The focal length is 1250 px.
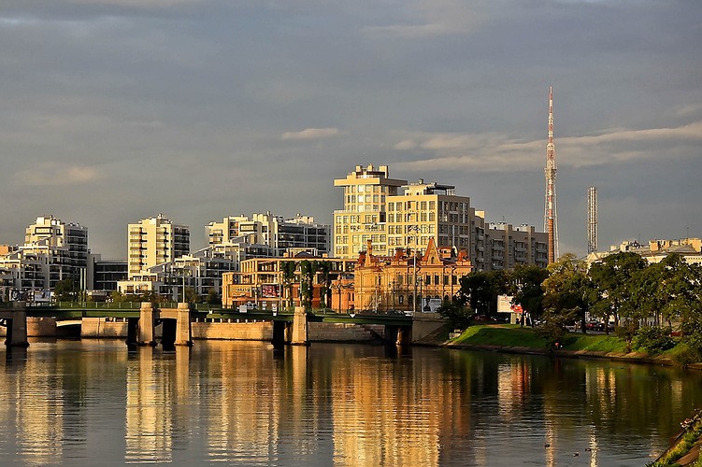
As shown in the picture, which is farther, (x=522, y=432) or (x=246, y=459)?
(x=522, y=432)

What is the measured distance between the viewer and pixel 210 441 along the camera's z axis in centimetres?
6284

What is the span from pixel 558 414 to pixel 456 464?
82.7 feet

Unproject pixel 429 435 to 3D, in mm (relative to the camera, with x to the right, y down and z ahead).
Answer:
(4178, 10776, 66710)

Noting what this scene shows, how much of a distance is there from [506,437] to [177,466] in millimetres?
19638

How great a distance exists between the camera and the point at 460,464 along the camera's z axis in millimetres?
54546

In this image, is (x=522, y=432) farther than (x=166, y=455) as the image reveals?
Yes

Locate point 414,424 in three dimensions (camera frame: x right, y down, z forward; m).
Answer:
(3.68, 11.08, 72.63)

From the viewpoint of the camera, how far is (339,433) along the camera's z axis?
6700cm

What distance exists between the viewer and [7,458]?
56.5 metres

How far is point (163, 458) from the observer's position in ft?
185

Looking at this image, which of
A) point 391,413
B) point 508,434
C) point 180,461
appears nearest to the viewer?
point 180,461

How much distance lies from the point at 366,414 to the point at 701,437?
29.6m

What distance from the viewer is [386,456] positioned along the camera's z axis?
57.4m

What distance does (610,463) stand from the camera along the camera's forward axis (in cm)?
5481

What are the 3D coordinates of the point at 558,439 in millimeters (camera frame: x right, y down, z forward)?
(10617, 10556, 64345)

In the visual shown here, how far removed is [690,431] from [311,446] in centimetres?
1799

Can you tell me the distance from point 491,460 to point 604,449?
6856 mm

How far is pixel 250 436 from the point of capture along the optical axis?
65.3m

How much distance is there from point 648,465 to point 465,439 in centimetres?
1828

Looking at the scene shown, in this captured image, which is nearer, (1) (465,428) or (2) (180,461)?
(2) (180,461)

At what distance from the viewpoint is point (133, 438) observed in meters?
64.2

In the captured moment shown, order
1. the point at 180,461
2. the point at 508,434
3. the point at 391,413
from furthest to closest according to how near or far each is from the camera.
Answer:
the point at 391,413 > the point at 508,434 > the point at 180,461
